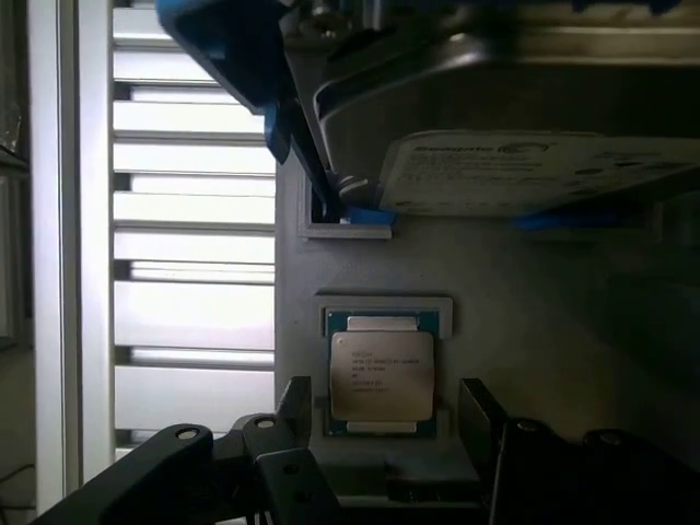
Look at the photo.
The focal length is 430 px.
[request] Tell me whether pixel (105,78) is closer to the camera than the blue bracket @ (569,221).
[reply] nope
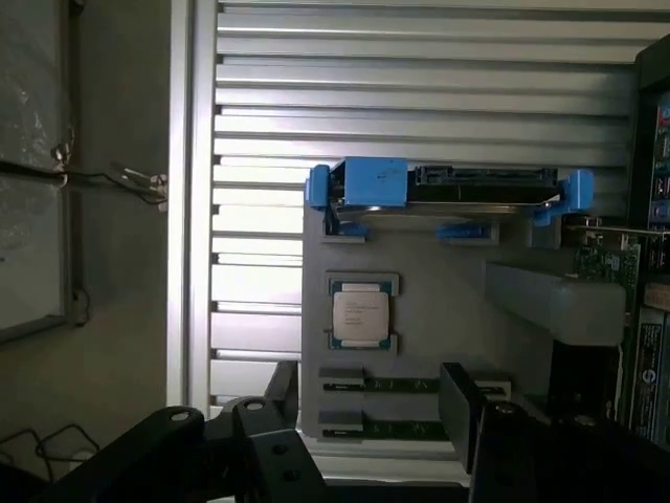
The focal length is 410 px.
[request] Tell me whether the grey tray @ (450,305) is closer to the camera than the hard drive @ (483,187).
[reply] nope
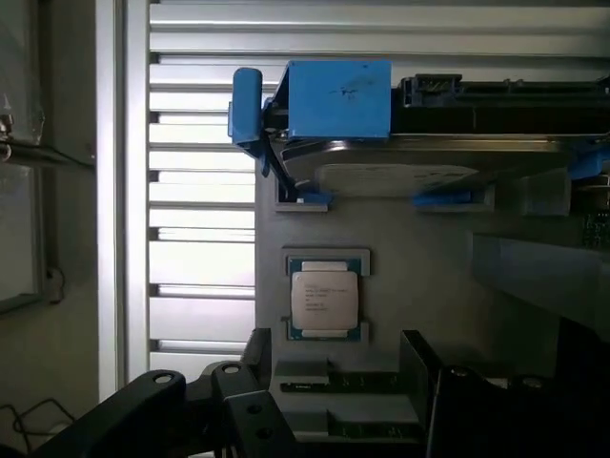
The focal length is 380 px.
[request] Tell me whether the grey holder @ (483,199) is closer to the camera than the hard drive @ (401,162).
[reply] nope
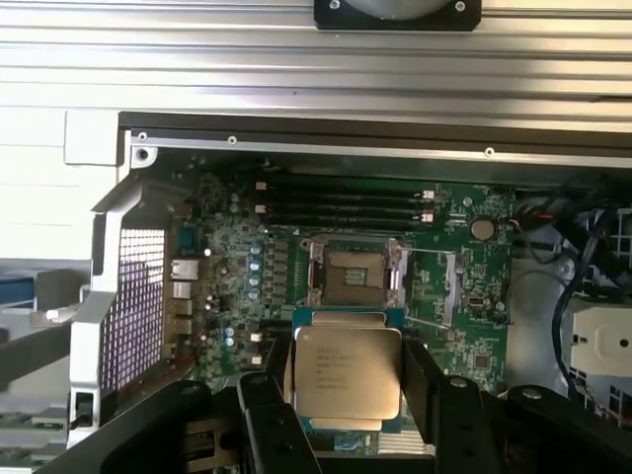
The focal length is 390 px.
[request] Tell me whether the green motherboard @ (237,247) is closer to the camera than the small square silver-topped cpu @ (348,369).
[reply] nope
